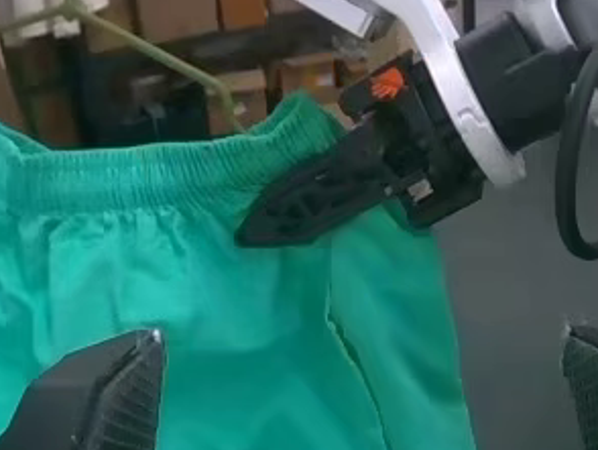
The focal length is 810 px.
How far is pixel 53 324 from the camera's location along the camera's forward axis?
314 millimetres

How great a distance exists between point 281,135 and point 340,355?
9.3 cm

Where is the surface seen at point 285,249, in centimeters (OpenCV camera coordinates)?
(-0.5, 1.1, 33.2)

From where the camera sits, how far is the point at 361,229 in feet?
1.063

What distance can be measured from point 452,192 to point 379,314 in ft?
0.199

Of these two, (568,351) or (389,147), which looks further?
(389,147)

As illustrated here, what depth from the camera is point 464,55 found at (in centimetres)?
28.6

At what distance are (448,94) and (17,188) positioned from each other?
16.8cm

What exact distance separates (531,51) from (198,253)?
0.148 m

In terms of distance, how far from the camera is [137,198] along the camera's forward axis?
322 millimetres

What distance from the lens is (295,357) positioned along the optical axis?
33.8cm

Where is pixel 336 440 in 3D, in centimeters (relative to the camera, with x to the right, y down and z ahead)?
(1.6, 9.3, 34.0)

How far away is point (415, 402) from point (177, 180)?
13.2cm

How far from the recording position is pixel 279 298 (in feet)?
1.094

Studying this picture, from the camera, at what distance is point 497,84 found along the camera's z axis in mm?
281

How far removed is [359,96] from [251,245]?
0.230ft

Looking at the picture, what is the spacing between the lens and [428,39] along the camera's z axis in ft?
0.954

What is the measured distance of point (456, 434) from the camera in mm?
335

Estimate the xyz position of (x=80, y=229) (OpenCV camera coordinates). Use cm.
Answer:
(-8.7, 0.2, 32.2)
